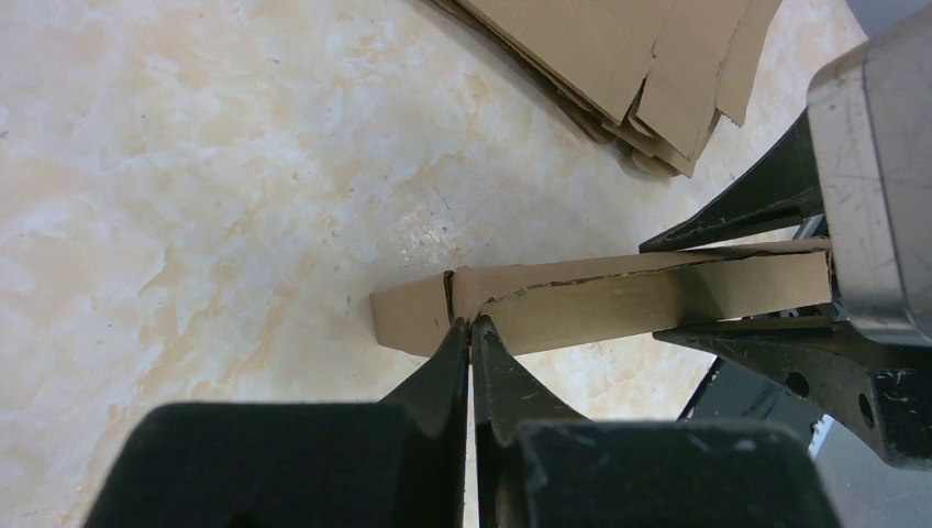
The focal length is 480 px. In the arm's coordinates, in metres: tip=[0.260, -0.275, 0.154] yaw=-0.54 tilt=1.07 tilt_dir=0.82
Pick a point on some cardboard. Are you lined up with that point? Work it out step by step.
Cardboard: pixel (567, 303)
Going straight down, the gripper lands at: (418, 330)
Offset right in the image ≈ 0.036 m
Offset up in the image ≈ 0.008 m
Image right, in the arm's axes = (cos(yaw), sin(yaw)) = (cos(-0.54), sin(-0.54)) = (0.858, -0.514)
Image up, in the arm's axes = (-sin(yaw), cos(yaw)) = (0.514, 0.858)
Move = offset right × image right + offset up × image up = 0.036 × (0.858, -0.514) + 0.008 × (0.514, 0.858) = (0.035, -0.012) m
Target = tip + move = (0.260, -0.275) + (0.035, -0.012) = (0.295, -0.287) m
Distance to move = √(0.035² + (-0.012)²) = 0.037 m
Lined up (within 0.02 m)? 0.037 ≥ 0.02, so no
